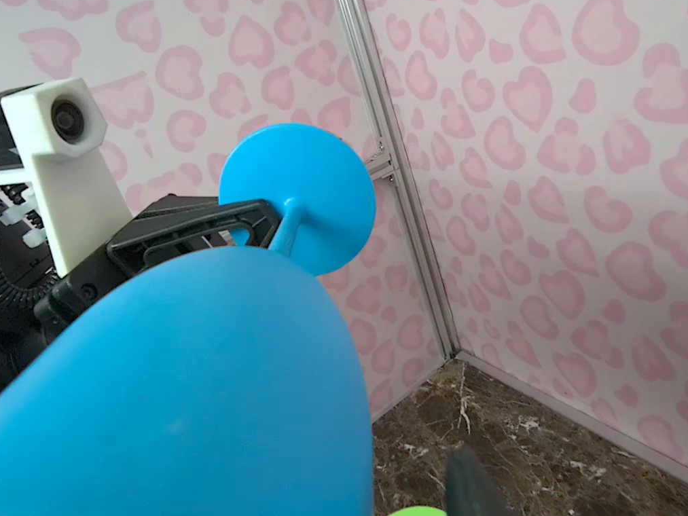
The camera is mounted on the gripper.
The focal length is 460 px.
<question>Find the real distance, not the image one, between point (394, 388) and point (611, 430). In metres, please. Just the number.</question>
<answer>0.395</answer>
<question>What is the distance between the camera and point (611, 430)? In metres, please. Just the number.</question>
<answer>0.665</answer>
<question>Based on this photo, what's the distance between point (522, 132) and point (568, 299)? In metres, please. Just the number.</question>
<answer>0.231</answer>
<question>Would point (663, 182) be farther from the viewpoint than point (522, 132)? Yes or no?</question>
<answer>No.</answer>
<question>depth of point (568, 299)
In metres, please. Just the number.</question>
<answer>0.640</answer>
<question>Is point (550, 377) nearer the camera than point (394, 388), or is it the reverse?</question>
<answer>point (550, 377)</answer>
<question>Distance of point (274, 220) from the lens? In metres, please. Just the number.</question>
<answer>0.211</answer>
